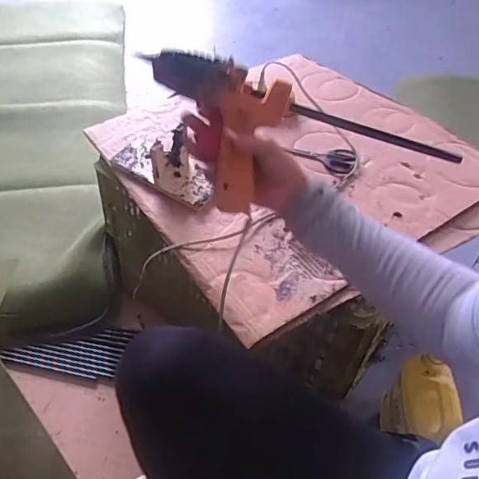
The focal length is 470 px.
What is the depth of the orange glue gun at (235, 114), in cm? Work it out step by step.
Edges: (161, 49), (246, 211)
True size: about 20.7 cm
Apparent size = sqrt((246 - 161)^2 + (211 - 49)^2) = 183 px
Depth = focal length * true size / apparent size = 470 * 20.7 / 183 = 53.2 cm
